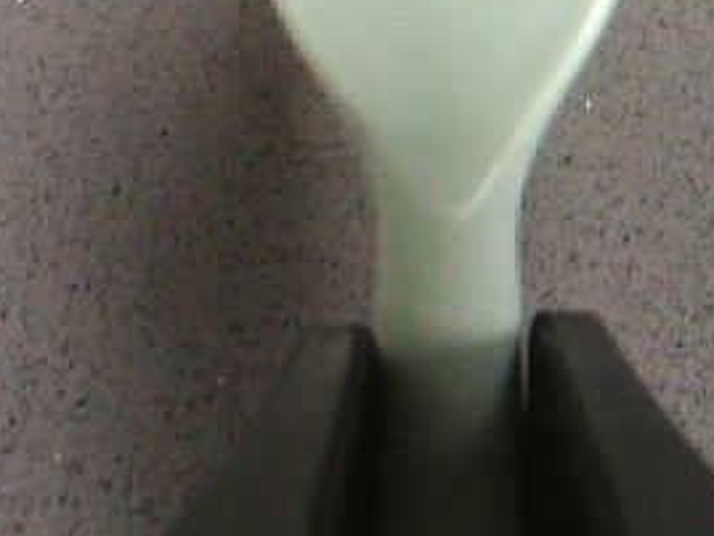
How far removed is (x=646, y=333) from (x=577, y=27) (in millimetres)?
330

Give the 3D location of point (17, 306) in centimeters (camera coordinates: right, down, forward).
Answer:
(-10.7, 1.1, 43.1)

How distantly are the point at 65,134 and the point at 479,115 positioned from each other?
1.164 feet

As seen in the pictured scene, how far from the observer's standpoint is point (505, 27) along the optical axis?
4.79 inches

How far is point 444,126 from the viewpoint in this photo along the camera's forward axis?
0.121 meters

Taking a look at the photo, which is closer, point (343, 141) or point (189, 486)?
point (189, 486)

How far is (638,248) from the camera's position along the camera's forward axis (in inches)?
17.75

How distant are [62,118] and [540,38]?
1.177 ft

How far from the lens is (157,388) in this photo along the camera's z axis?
0.423 metres

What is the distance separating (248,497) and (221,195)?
36.5 centimetres

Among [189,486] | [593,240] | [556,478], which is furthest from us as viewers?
[593,240]

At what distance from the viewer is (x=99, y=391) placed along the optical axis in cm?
42.2

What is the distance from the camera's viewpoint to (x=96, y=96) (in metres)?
0.463

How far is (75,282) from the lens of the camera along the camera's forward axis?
435mm

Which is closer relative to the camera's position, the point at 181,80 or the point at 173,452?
the point at 173,452

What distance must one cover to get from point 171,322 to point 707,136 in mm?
201

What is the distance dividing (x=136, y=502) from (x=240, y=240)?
0.292 ft

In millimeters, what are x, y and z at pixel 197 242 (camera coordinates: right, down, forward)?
(-53, -9, 443)

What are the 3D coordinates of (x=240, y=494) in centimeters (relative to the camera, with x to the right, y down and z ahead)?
(-0.8, 1.5, 9.0)

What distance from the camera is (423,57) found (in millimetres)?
122

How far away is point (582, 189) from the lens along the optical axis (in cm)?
45.9

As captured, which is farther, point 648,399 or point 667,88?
point 667,88

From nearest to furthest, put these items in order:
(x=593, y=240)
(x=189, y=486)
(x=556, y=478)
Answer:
(x=556, y=478) → (x=189, y=486) → (x=593, y=240)
